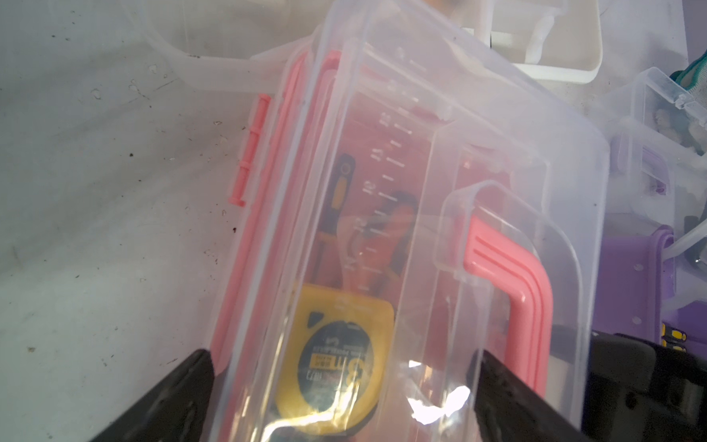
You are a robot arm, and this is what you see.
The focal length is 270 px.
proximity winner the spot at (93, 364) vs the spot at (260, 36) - the spot at (93, 364)
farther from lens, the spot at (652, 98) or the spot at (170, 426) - the spot at (652, 98)
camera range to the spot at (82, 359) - 14.5 cm
